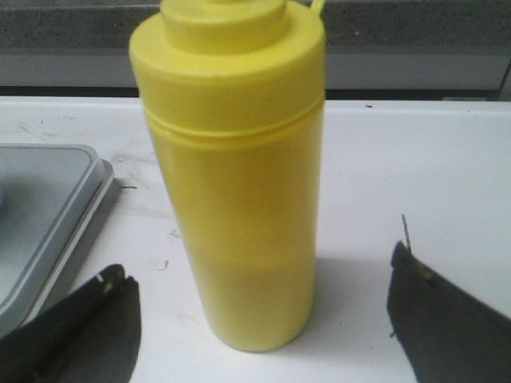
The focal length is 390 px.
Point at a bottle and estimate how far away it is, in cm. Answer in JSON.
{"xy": [229, 71], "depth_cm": 10.4}
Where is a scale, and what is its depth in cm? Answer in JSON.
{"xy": [53, 185], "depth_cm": 26.7}
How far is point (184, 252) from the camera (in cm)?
26.1
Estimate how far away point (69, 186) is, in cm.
26.5
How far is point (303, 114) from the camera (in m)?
0.118
